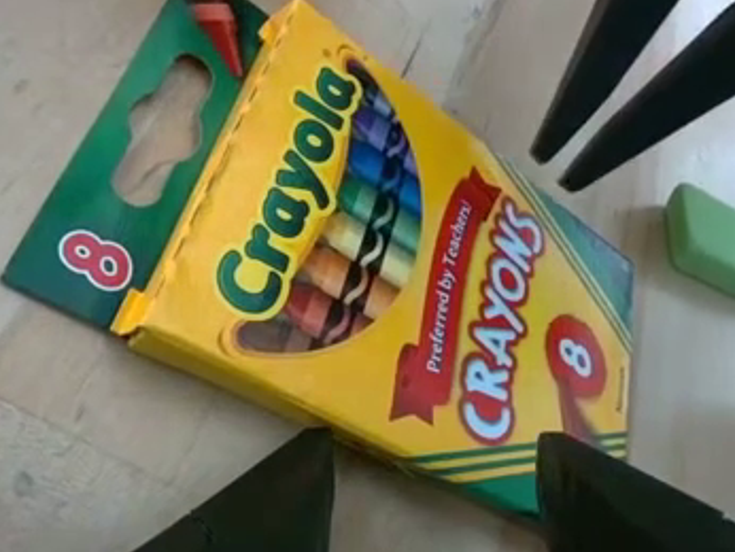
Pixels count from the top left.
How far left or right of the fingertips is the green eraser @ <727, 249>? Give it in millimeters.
Right by 87 millimeters.
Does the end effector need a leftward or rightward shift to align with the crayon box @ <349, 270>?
Left.
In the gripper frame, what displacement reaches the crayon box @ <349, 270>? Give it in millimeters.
Left by 14 millimeters / up by 27 millimeters / forward by 13 millimeters.
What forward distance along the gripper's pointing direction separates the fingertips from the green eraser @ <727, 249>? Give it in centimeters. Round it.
9 centimeters.
